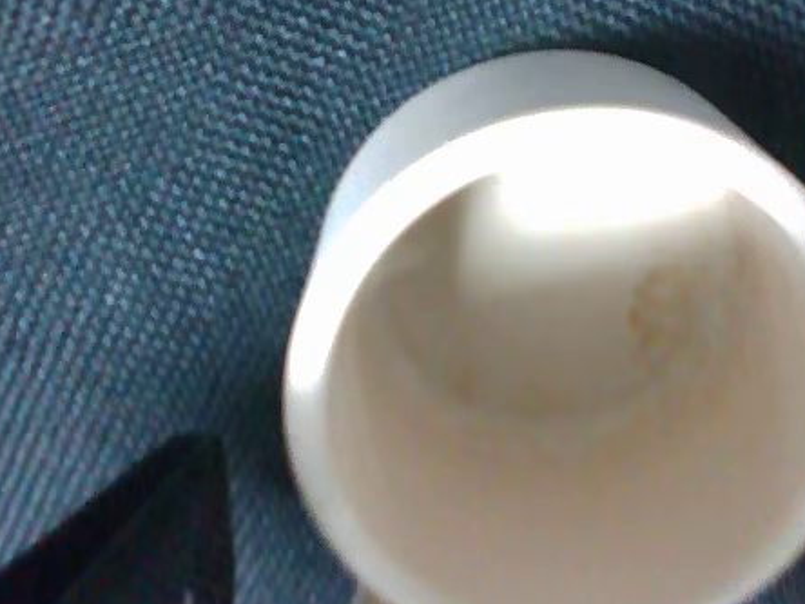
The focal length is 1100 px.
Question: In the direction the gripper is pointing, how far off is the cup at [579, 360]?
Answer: 0.6 inches.

